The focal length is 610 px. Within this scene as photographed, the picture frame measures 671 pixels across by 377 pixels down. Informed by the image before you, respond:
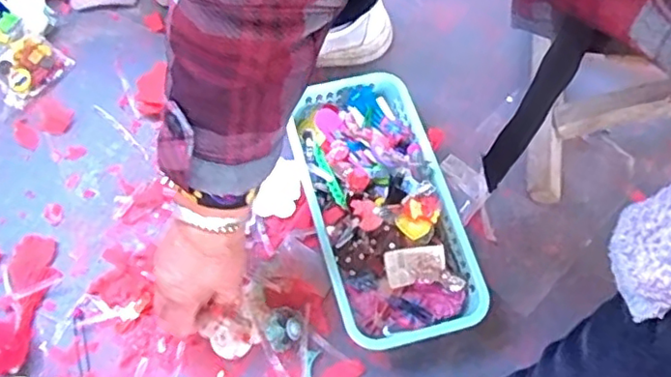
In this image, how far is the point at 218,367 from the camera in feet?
1.78

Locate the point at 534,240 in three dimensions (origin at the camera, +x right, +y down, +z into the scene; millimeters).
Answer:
(197, 51, 619)

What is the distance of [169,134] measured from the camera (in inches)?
16.12

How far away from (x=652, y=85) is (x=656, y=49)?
17.10 inches

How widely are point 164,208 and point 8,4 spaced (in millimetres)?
298

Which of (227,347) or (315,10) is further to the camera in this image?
(227,347)

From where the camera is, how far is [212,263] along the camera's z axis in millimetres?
484

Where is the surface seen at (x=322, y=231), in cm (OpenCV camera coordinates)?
(-1.3, 4.0, 57.4)

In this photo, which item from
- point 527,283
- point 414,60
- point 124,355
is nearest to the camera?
point 124,355

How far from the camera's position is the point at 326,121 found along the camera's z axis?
0.62 metres

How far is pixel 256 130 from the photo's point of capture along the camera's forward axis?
1.341 feet

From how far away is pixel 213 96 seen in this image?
1.242 ft

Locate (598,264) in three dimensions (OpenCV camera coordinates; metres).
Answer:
(0.263, 0.076, 0.627)

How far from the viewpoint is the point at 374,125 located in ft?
2.06

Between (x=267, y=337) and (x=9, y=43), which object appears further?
(x=9, y=43)

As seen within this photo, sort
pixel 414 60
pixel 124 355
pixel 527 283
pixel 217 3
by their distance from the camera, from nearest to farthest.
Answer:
1. pixel 217 3
2. pixel 124 355
3. pixel 527 283
4. pixel 414 60

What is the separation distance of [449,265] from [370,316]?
0.287 ft

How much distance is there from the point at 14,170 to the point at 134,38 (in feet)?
0.65

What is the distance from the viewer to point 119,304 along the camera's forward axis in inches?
21.81

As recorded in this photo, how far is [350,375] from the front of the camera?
0.55 m

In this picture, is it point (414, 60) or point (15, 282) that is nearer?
point (15, 282)

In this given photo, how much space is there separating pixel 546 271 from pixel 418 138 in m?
0.18

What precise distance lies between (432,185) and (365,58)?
18.0 cm
